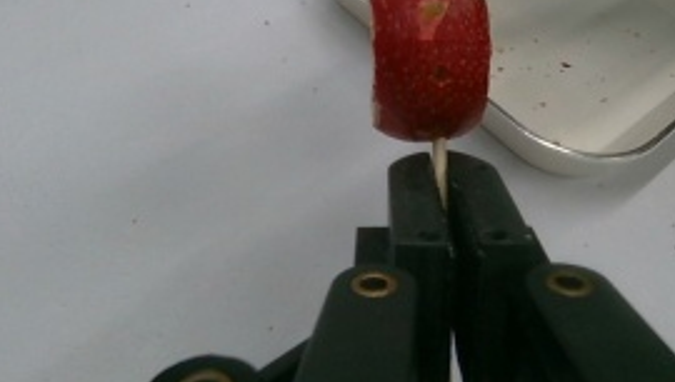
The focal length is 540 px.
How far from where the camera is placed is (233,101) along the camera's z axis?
7.30 inches

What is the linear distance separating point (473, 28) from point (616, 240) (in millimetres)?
103

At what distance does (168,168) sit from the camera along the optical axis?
169 millimetres

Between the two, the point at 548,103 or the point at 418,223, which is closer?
the point at 418,223

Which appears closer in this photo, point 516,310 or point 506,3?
point 516,310

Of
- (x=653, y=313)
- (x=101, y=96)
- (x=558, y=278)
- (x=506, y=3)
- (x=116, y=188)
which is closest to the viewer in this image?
(x=558, y=278)

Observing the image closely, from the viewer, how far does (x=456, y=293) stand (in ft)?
0.278

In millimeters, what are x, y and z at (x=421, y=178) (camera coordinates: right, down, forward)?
(15, -2, 95)

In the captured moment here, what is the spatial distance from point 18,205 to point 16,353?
0.044 meters

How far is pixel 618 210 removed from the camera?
0.163 metres

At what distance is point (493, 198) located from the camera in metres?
0.086

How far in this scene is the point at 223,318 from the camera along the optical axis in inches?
5.63

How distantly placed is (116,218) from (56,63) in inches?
2.81

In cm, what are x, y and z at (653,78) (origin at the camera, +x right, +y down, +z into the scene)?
(11.9, -4.2, 19.4)

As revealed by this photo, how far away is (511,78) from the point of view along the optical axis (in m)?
0.190

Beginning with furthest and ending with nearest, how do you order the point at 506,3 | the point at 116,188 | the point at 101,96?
the point at 506,3, the point at 101,96, the point at 116,188

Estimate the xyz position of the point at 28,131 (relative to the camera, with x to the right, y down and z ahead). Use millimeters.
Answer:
(-96, -19, 176)

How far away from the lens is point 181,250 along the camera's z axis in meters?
0.154

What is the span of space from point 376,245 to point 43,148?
0.130 m

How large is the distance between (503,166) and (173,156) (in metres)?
0.104

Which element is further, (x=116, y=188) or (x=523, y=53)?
(x=523, y=53)

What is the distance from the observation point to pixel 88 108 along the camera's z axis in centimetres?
18.2

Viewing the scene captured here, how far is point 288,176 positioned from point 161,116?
4.9 cm
